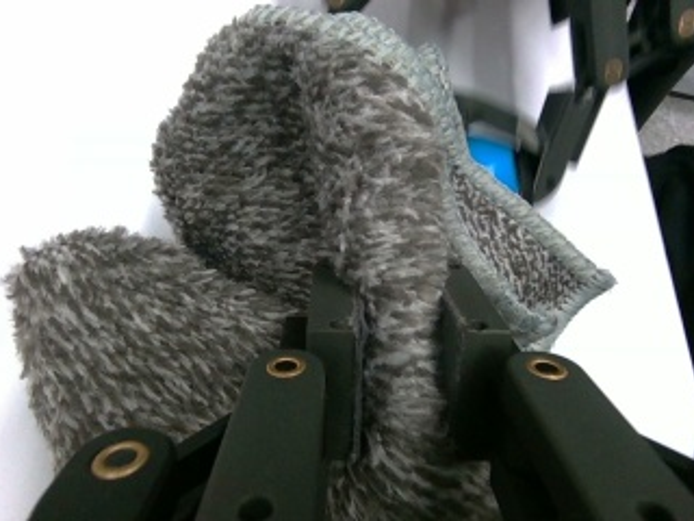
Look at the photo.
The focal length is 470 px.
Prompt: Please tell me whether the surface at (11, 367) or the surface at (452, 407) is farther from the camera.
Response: The surface at (11, 367).

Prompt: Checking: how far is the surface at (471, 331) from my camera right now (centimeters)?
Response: Around 7.2 centimetres.

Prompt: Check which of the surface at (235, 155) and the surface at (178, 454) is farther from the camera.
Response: The surface at (235, 155).

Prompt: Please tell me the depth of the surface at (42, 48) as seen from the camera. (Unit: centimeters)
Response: Around 17.4 centimetres.

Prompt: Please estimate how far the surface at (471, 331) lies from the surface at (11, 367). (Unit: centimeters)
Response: Around 13.0 centimetres.

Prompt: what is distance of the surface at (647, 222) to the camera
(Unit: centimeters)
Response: Around 18.4 centimetres.

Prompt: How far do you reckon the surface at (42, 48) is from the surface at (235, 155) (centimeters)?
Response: Around 12.9 centimetres.

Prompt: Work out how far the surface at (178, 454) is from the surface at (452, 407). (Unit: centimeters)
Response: Around 4.2 centimetres.

